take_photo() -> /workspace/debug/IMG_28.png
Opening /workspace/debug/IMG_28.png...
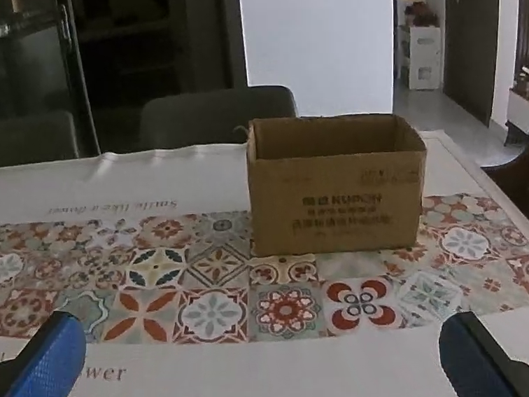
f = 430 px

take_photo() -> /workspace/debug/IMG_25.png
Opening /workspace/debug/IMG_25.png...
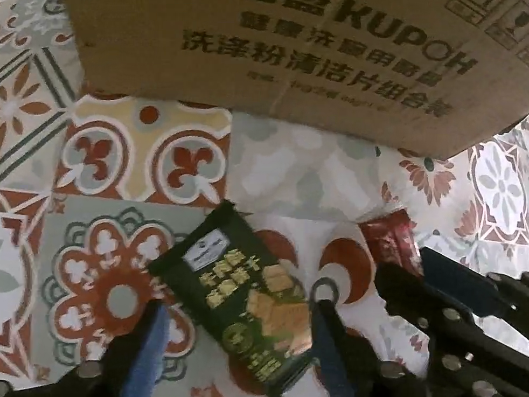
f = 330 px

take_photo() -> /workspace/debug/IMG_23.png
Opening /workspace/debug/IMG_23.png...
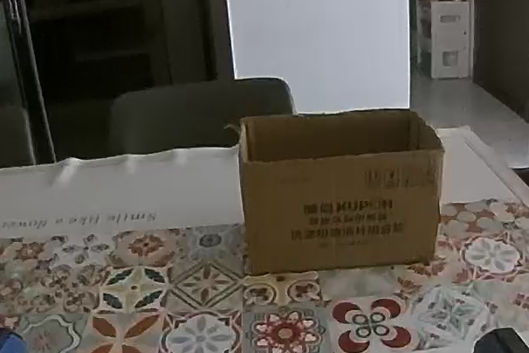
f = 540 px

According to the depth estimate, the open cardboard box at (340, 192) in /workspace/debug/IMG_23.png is 59.0 cm from the camera.
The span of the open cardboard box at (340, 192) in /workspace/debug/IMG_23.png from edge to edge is 23.1 cm.
